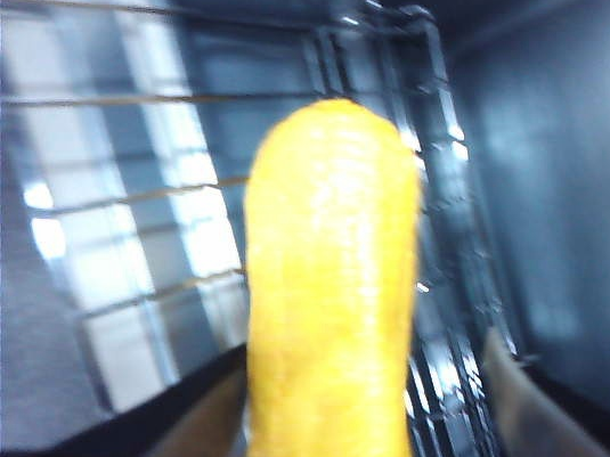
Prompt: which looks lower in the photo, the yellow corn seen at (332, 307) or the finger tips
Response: the finger tips

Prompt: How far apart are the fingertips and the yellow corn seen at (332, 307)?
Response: ~1.0 in

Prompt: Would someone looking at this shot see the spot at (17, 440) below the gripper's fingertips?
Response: yes

